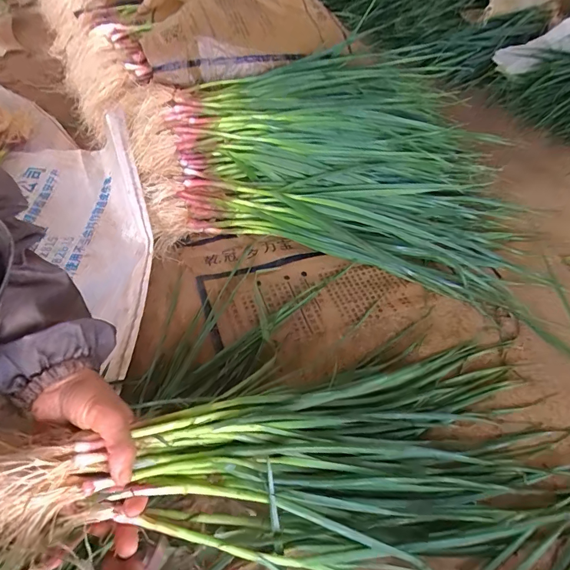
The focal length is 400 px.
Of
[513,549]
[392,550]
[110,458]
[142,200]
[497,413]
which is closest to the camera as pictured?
[110,458]

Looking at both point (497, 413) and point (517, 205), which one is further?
point (517, 205)

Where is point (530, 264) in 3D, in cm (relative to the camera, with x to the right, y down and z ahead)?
(43.7, -3.6, 71.2)

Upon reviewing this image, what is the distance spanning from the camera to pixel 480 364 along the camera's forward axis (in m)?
0.572

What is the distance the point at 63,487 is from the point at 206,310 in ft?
1.073

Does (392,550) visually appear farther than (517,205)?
No

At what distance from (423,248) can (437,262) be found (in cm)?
4.5

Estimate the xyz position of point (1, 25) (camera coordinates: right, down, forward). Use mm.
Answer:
(-878, -805, 1238)

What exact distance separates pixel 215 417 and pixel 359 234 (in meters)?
0.422

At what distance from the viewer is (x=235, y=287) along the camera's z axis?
2.088ft

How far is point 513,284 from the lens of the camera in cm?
67.4

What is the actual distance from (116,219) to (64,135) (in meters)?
0.322

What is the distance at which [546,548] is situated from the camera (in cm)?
42.5

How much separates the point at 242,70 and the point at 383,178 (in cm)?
38.3

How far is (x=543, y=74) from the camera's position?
3.635 ft

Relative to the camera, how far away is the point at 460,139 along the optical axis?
819 mm

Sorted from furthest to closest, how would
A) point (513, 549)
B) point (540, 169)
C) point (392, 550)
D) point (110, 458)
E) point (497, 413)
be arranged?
point (540, 169), point (497, 413), point (513, 549), point (392, 550), point (110, 458)

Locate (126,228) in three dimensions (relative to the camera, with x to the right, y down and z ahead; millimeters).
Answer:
(-272, -97, 687)

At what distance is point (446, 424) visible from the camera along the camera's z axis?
1.645 ft

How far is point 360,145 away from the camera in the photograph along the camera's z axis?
76.0 centimetres

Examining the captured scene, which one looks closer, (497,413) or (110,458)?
(110,458)

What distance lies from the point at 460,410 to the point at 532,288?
0.283m

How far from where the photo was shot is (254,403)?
411 millimetres
